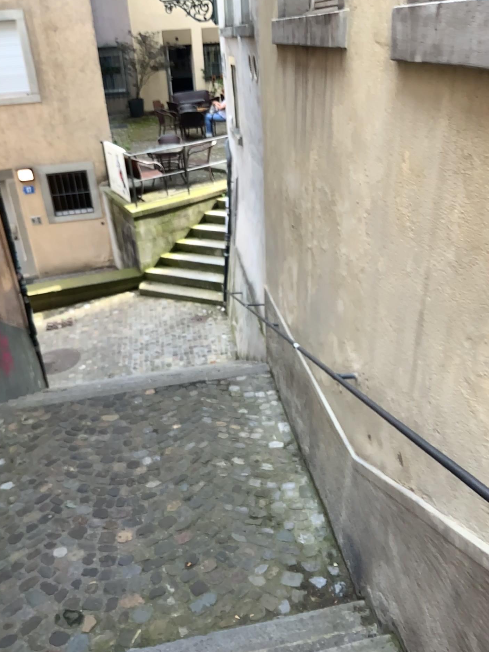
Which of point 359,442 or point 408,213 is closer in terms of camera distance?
point 408,213

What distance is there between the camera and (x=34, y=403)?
4.76 meters

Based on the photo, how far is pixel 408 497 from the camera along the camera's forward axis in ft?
6.70

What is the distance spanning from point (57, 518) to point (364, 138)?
2.88 m

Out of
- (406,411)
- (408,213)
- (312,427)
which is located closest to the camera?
(408,213)

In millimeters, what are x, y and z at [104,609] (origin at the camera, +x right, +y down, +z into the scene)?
(-724, 1466, 2902)

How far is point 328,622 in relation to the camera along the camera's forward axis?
2.69 m

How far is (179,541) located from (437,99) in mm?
2748

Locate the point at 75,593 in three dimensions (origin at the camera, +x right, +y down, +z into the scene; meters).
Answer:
(-0.90, 1.43, 2.99)

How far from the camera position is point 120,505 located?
359 centimetres

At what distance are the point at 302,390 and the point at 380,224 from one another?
1814 millimetres

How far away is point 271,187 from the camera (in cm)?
373

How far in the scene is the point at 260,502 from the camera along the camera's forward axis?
354cm

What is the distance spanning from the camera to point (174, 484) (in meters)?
3.74

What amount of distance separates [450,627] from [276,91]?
289cm

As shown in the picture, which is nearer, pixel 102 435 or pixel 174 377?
pixel 102 435

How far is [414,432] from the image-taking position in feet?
6.46

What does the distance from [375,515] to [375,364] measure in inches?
27.5

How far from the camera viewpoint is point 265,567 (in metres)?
3.08

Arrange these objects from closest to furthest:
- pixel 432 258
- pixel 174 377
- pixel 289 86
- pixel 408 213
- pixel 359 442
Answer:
pixel 432 258
pixel 408 213
pixel 359 442
pixel 289 86
pixel 174 377

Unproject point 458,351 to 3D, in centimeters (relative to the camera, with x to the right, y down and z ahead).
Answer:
(60, 7, 157)

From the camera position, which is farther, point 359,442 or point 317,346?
point 317,346

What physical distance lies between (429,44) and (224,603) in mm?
2663
